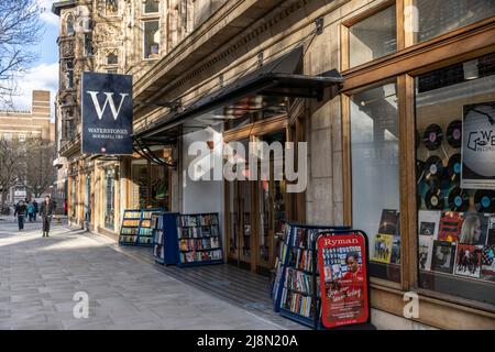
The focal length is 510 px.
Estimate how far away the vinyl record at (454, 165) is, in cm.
554.3
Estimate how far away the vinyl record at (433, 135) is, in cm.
575.8
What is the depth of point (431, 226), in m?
5.695
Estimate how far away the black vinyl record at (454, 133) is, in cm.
557.8
